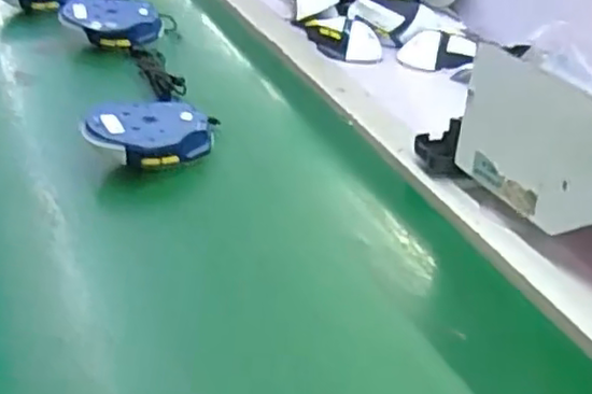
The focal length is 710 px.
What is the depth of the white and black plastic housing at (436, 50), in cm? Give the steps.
Endpoints: (397, 52), (475, 52)
True span ≈ 10.3 cm
Apparent span = 475 - 397 = 78 px
Depth = focal length × true span / apparent span = 710 × 10.3 / 78 = 93.8 cm
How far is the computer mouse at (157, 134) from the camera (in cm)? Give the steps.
Endpoints: (80, 130), (218, 124)
True span ≈ 13.0 cm
Apparent span = √((218 - 80)² + (130 - 124)²) = 138 px
Depth = focal length × true span / apparent span = 710 × 13.0 / 138 = 66.9 cm
